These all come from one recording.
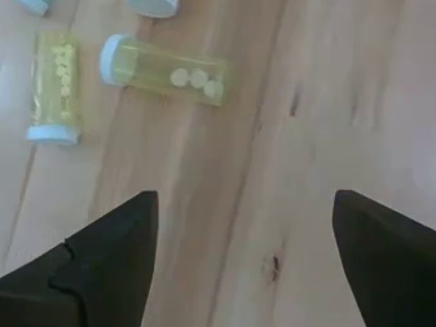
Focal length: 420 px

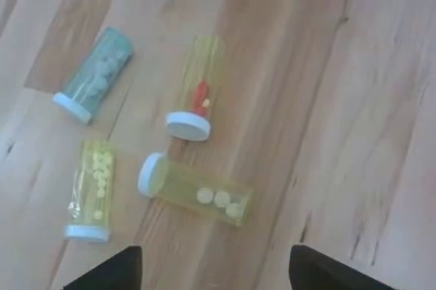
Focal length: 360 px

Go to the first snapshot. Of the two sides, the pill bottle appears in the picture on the left.
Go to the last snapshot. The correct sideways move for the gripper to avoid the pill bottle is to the right.
